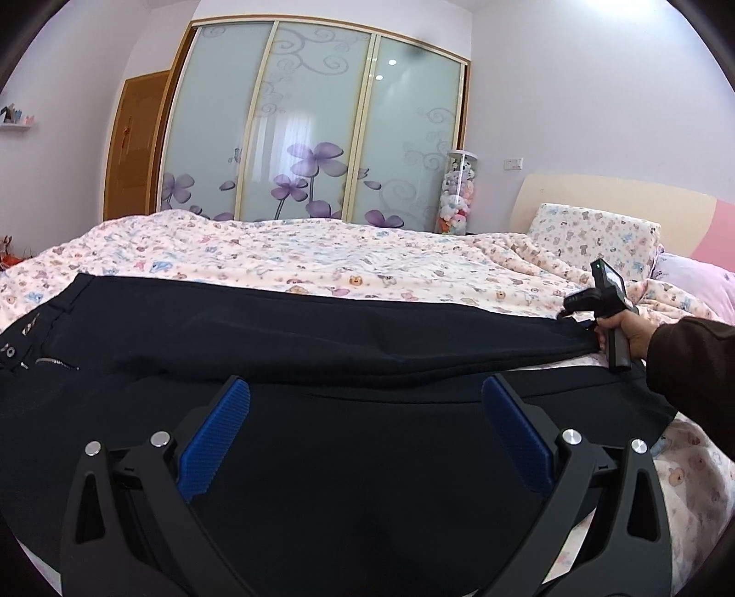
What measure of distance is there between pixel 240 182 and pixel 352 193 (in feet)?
2.857

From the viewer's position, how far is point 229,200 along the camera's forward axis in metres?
1.869

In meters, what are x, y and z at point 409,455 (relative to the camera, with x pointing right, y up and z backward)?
(0.028, -0.102, -0.165)

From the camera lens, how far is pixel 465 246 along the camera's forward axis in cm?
108.5

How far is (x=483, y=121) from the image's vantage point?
71.68 inches

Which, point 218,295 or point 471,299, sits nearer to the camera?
point 218,295

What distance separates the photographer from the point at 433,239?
1.142 meters

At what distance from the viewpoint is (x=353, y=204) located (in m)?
2.114

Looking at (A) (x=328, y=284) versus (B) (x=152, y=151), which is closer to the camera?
(A) (x=328, y=284)

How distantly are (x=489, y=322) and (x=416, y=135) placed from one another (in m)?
2.170

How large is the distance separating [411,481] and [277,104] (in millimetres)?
2329

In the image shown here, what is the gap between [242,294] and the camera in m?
0.362

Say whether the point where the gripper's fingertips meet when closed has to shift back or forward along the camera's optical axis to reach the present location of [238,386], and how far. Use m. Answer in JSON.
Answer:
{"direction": "back", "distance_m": 0.030}

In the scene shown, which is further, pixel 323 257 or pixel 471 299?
pixel 323 257

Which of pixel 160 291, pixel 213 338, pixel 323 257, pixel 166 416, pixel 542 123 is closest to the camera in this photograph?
pixel 166 416

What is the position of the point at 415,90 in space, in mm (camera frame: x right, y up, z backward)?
(414, 1766, -1873)

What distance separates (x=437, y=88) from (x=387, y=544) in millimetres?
2728

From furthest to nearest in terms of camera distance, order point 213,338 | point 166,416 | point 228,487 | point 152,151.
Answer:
1. point 152,151
2. point 213,338
3. point 166,416
4. point 228,487

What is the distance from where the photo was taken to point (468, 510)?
0.129 metres

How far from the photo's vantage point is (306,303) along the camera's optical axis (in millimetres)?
369

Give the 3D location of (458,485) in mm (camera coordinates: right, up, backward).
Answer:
(59, -119, -148)

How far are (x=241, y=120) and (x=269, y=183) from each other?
0.580 metres

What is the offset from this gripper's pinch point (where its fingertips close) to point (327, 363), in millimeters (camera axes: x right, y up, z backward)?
(-31, -15, -93)

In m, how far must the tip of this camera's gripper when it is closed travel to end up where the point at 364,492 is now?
0.077

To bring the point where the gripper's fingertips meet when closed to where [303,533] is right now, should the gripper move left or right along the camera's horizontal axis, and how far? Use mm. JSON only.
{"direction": "left", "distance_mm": 31}

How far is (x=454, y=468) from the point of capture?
0.161 meters

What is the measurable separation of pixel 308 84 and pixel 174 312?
220.3 centimetres
